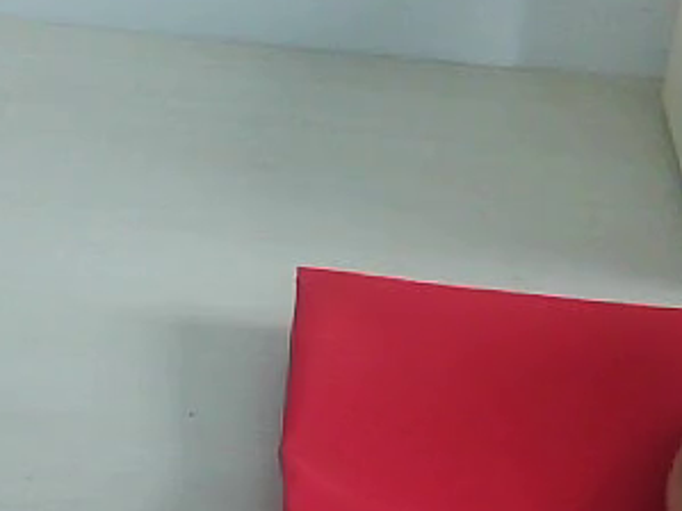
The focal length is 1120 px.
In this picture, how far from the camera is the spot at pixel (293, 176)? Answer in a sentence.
The camera sees the spot at pixel (293, 176) at a depth of 537mm.
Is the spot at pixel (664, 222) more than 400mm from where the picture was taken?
yes
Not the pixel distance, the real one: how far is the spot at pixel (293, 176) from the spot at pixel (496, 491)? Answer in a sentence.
Measured in 3D, the distance from the spot at pixel (293, 176) to the spot at pixel (496, 491) is 227mm.
